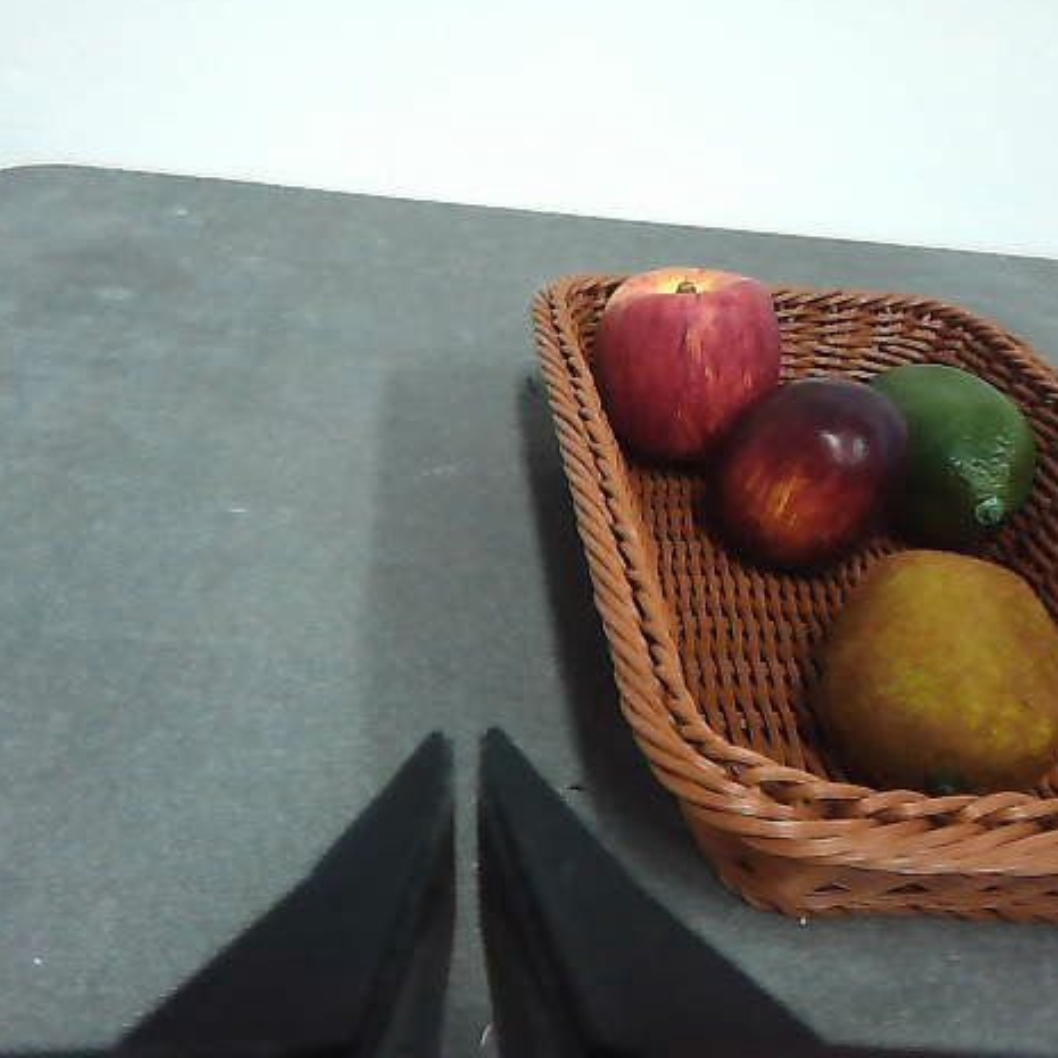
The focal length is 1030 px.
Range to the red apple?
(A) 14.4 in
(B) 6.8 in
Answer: A
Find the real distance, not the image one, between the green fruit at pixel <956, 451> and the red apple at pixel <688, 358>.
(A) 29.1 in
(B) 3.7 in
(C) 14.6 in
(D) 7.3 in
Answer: B
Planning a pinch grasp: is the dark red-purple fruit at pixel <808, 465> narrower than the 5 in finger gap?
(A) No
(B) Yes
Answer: B
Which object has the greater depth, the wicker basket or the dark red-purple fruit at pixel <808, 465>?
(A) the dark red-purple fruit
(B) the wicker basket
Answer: A
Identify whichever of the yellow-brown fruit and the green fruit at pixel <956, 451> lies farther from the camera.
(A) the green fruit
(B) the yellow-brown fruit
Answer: A
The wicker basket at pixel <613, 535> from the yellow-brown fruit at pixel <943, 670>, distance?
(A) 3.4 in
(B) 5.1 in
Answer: A
